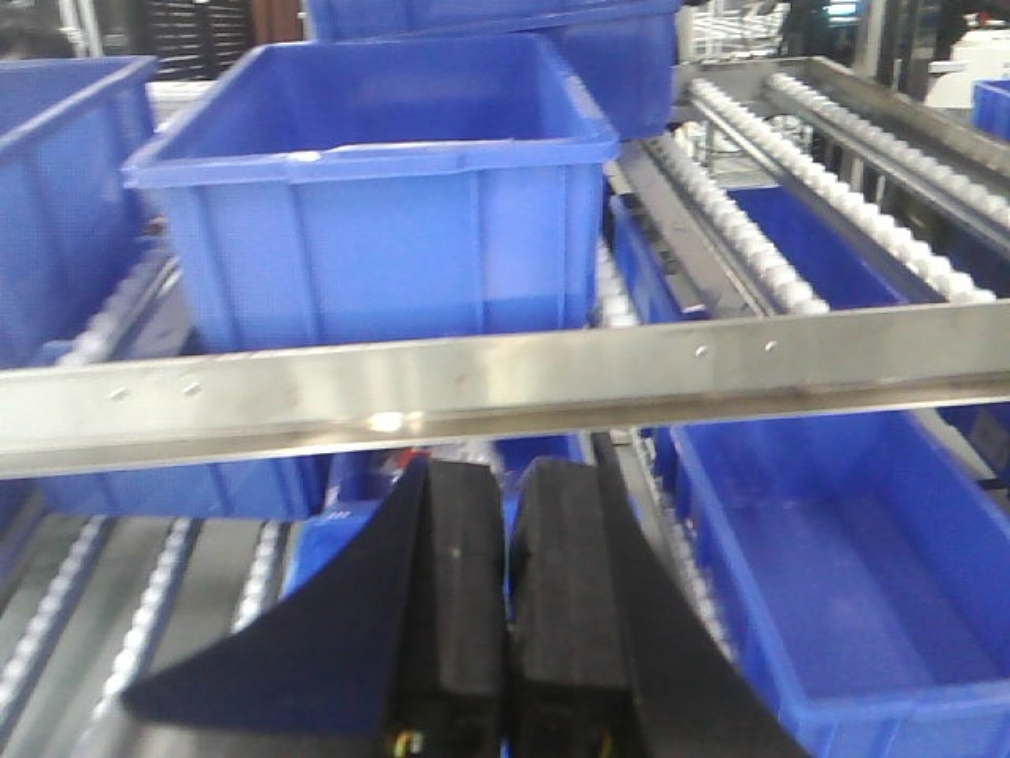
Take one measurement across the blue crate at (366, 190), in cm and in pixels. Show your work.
Physical span: about 33.1 cm
Opposite edges: (162, 203), (600, 176)
Span in pixels = sqrt((600 - 162)^2 + (203 - 176)^2) = 439 px
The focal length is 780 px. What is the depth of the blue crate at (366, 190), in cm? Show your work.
Distance from the camera = focal length * physical span / span in pixels = 780 * 33.1 / 439 = 58.8 cm
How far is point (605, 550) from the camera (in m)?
0.096
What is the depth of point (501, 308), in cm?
65.3
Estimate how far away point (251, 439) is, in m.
0.644
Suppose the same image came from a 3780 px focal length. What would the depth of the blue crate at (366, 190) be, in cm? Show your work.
Distance from the camera = focal length * physical span / span in pixels = 3780 * 33.1 / 439 = 285.0 cm
